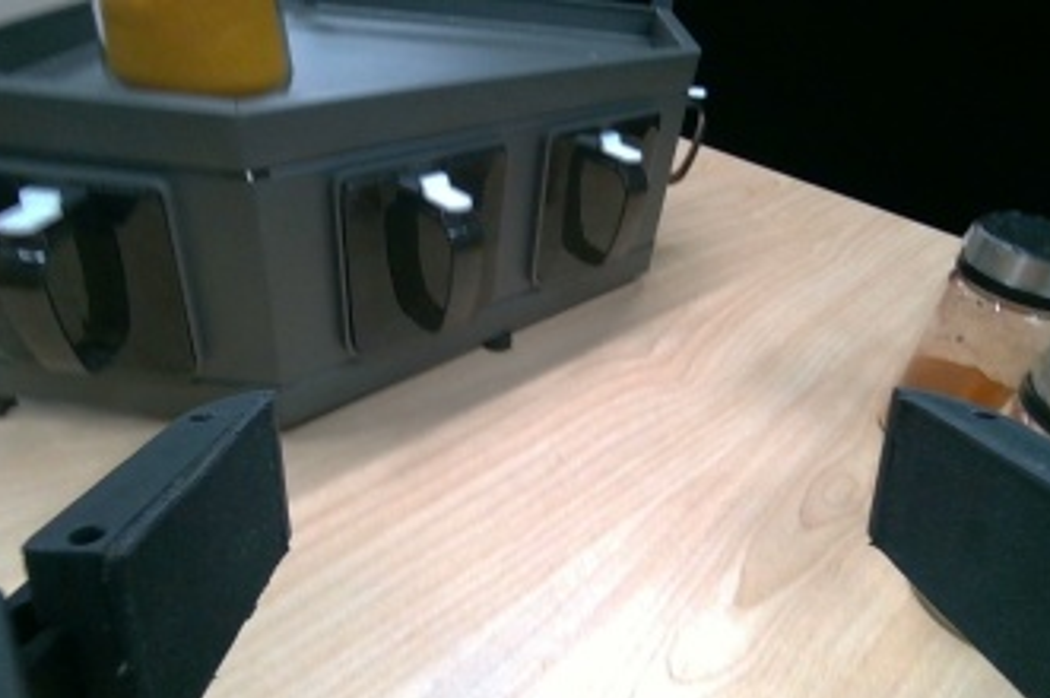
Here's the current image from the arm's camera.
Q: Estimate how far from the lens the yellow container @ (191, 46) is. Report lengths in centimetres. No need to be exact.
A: 22 cm
